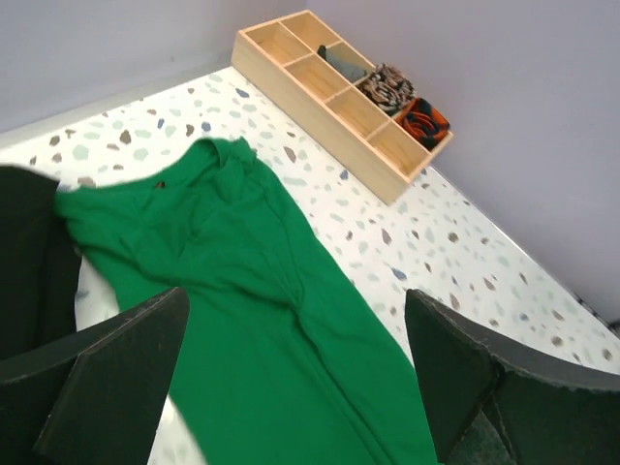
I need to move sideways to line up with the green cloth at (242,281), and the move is 6 centimeters to the left.
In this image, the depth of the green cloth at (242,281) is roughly 37 centimeters.
